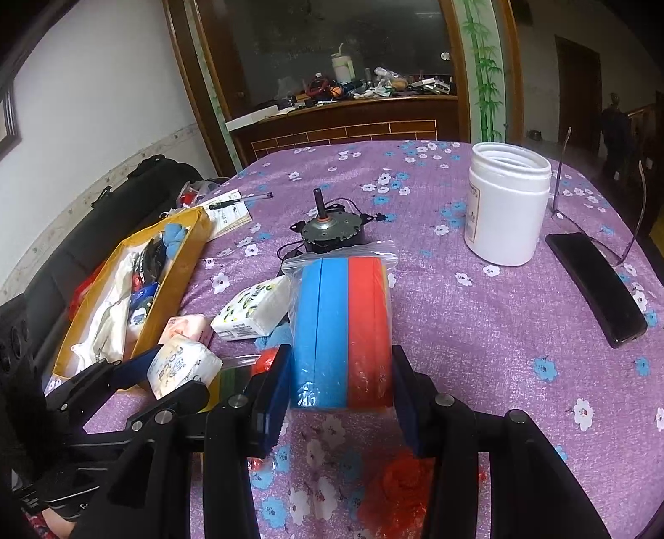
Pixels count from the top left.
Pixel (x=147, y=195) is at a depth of 107.6cm.
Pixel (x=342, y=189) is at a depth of 41.4cm.
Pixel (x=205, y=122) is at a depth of 132.3cm.
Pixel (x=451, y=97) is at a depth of 80.6cm.
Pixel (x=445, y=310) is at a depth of 19.9cm.
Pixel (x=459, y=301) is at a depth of 20.1cm.
